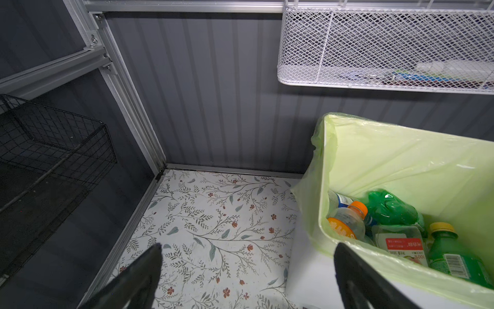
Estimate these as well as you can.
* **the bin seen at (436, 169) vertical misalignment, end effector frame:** 6.6 cm down
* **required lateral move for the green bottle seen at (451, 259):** right
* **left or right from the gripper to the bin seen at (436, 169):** right
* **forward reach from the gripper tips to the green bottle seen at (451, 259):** 10.9 cm
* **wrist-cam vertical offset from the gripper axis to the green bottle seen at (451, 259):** 17.0 cm down
